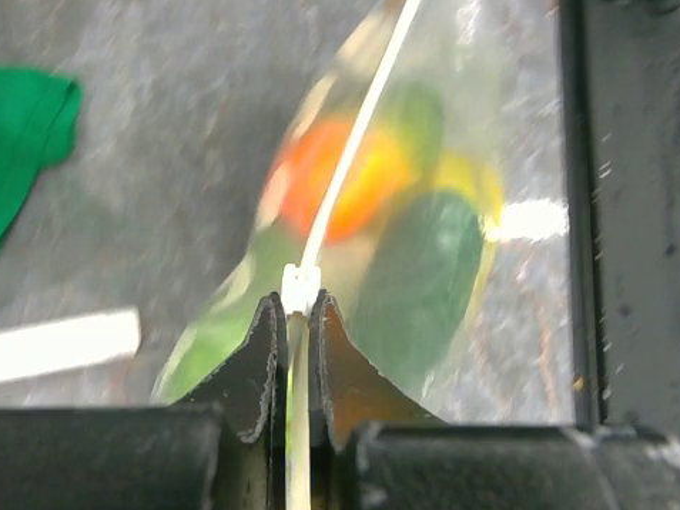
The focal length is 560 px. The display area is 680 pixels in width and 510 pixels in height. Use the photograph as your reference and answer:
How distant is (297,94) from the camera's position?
0.407m

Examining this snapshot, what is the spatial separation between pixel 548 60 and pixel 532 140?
6.2 cm

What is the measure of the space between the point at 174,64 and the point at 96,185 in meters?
0.109

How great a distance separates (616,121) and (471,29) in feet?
0.400

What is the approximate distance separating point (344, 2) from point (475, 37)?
0.332 feet

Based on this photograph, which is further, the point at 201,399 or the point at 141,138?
the point at 141,138

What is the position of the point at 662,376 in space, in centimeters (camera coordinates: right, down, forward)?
(20.8, 7.8, 37.2)

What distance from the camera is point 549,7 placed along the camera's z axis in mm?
412

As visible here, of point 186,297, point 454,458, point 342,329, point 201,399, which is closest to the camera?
point 454,458

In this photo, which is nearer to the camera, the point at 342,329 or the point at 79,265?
the point at 342,329

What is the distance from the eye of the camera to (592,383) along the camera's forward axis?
375mm

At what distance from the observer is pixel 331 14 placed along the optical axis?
1.364ft

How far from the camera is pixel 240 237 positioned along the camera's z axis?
39.3cm

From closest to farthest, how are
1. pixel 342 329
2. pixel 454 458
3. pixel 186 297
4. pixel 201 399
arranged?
pixel 454 458 → pixel 201 399 → pixel 342 329 → pixel 186 297

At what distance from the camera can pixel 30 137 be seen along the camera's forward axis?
389mm

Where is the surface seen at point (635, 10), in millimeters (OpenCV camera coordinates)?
(213, -177, 408)

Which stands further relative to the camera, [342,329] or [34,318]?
[34,318]

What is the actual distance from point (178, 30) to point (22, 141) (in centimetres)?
14.3

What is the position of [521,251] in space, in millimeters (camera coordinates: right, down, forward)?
(123, -3, 387)

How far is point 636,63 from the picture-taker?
40.2 centimetres

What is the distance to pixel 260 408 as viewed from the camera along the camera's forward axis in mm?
78

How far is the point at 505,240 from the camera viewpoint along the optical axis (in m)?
0.388

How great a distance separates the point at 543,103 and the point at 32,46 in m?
0.391
